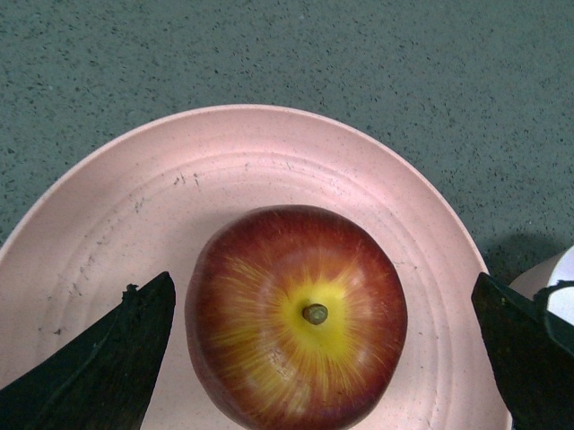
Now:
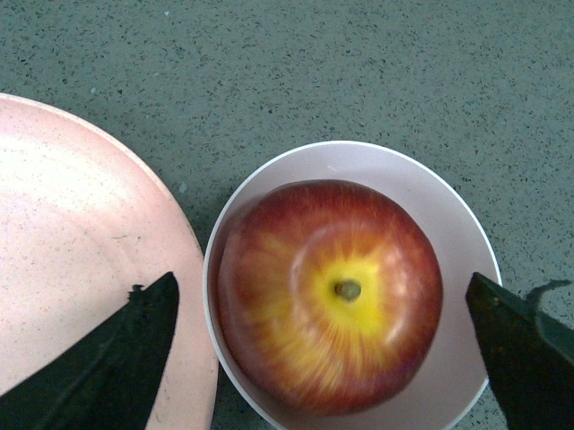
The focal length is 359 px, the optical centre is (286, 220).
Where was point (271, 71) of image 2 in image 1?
[503, 143]
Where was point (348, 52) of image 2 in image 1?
[561, 140]
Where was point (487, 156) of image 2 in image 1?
out of view
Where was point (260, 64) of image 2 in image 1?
[495, 135]
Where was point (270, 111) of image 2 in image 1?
[504, 179]
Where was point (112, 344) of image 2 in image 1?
on the gripper
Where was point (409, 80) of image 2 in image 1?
out of view
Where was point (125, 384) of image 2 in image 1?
on the gripper
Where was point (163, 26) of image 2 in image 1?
[423, 85]
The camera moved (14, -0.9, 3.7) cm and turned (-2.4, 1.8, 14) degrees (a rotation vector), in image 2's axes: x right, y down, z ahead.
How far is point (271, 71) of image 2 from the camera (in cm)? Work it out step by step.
In image 1: (503, 143)
Lens distortion: small
Without the rotation = (503, 143) rotated by (2.4, -1.8, -14) degrees = (464, 80)
Shift in x = 464 - 271 = 193 px
Pixels from centre = 464 - 286 = 178 px
Depth = (focal length * move right - pixels from centre * move ahead) / shift = (359 * 14 - 178 * 3.7) / 193 = (5026 - 658.6) / 193 = 4367.4 / 193 = 22.6 cm
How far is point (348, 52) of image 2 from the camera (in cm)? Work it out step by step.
In image 1: (561, 140)
Lens distortion: small
Without the rotation = (561, 140) rotated by (2.4, -1.8, -14) degrees = (518, 64)
Shift in x = 518 - 348 = 170 px
Pixels from centre = 518 - 286 = 232 px
Depth = (focal length * move right - pixels from centre * move ahead) / shift = (359 * 14 - 232 * 3.7) / 170 = (5026 - 858.4) / 170 = 4167.6 / 170 = 24.5 cm
